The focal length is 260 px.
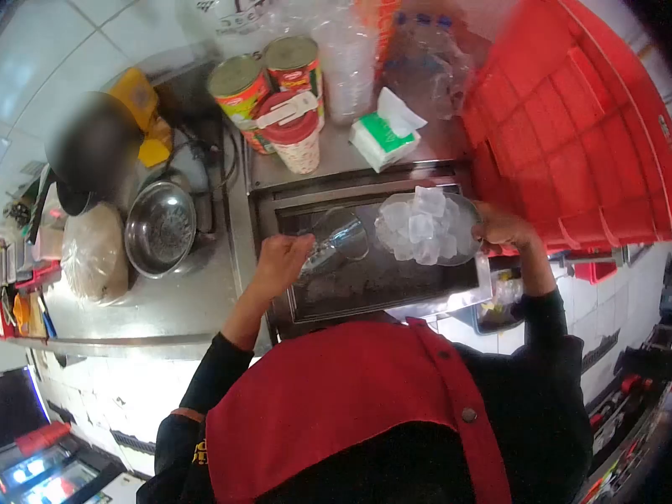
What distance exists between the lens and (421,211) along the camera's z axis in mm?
361

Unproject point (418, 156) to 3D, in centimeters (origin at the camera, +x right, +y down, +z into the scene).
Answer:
(18.2, -20.6, 51.8)

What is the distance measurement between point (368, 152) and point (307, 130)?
17.0 centimetres

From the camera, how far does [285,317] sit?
1.735 ft

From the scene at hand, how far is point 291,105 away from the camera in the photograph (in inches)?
12.41

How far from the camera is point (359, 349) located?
0.809 ft

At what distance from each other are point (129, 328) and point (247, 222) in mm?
462

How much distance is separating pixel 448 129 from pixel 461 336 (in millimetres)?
1247

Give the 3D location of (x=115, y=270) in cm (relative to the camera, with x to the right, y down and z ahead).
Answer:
(-49.7, 4.2, 42.8)

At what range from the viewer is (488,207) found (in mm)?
347

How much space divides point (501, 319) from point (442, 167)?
0.80 metres

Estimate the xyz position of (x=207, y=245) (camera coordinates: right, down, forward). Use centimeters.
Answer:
(-27.8, -1.5, 51.2)

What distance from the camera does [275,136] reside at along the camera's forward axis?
12.85 inches

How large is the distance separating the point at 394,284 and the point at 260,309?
56.2 cm

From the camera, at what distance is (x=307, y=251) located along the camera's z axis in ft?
1.11

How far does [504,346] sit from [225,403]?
1.66 metres

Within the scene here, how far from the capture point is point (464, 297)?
21.01 inches

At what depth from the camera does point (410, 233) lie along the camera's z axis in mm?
371
